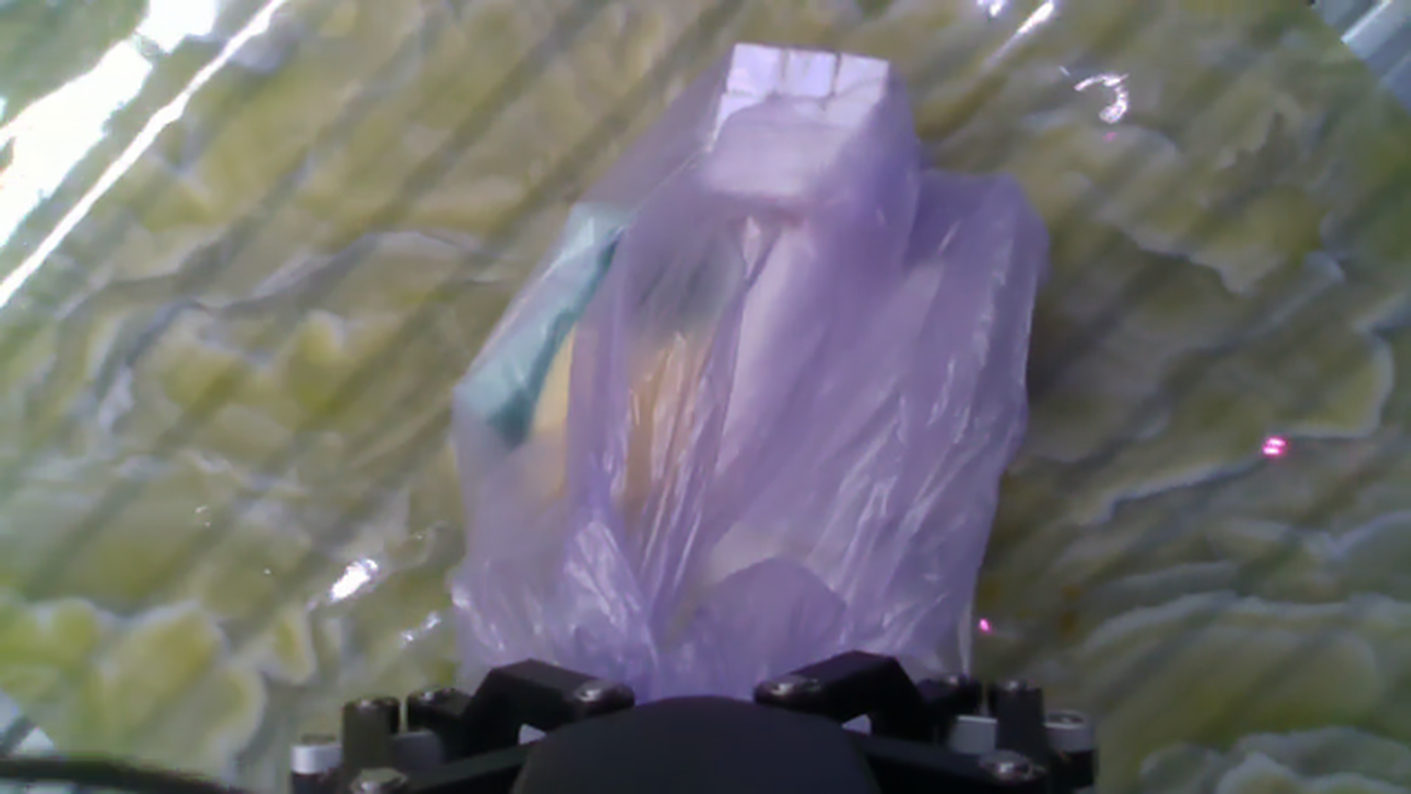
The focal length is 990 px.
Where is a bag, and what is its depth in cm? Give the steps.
Pixel: (849, 387)
Edges: (489, 343), (1024, 413)
Span in the image = sqrt((1024 - 489)**2 + (413 - 343)**2) = 540 px
True span ~ 18.0 cm
Distance = focal length * true span / span in the image = 990 * 18.0 / 540 = 33.0 cm
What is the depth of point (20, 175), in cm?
42.9
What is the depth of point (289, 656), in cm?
44.3
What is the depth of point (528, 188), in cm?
41.8
